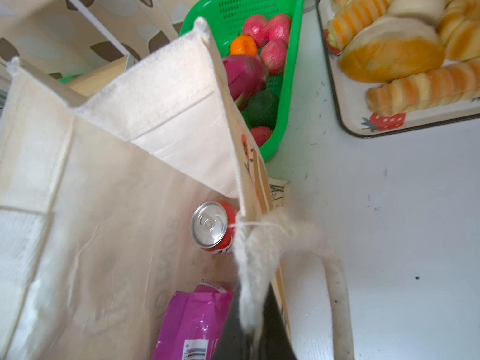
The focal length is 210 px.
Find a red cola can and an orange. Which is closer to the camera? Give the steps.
Red cola can: pixel (212, 227), depth ≈ 24.8 cm
Orange: pixel (243, 45), depth ≈ 43.1 cm
Comparison: 24.8 < 43.1
Closer to the camera: red cola can
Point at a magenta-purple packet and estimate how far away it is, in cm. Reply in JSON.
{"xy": [196, 316], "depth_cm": 20.4}
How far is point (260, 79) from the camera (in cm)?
38.8
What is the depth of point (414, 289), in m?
0.262
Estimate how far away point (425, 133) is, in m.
0.312
